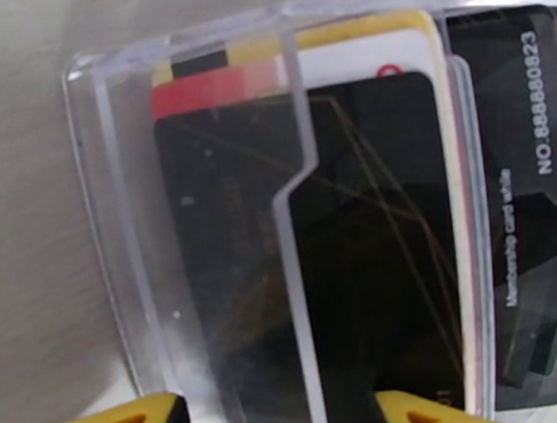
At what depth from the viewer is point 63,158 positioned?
9.3cm

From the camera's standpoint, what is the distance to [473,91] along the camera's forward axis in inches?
3.48

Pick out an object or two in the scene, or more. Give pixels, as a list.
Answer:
- clear stand [118, 212]

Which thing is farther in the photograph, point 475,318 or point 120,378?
point 120,378

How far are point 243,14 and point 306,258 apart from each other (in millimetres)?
64

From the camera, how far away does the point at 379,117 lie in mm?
78

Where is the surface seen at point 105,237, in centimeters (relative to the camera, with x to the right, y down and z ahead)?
(-3.3, 0.5, 9.8)

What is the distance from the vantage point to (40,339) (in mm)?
90

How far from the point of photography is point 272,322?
3.65 inches

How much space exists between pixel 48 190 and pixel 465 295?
2.96 inches

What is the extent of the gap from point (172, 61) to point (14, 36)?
1.22 inches

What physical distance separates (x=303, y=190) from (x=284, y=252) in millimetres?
11

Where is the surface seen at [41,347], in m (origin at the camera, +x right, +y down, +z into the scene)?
(-0.045, 0.027, 0.090)

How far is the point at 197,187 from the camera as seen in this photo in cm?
9.3

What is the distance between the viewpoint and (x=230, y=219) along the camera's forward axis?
0.092 metres

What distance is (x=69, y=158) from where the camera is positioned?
0.094 metres
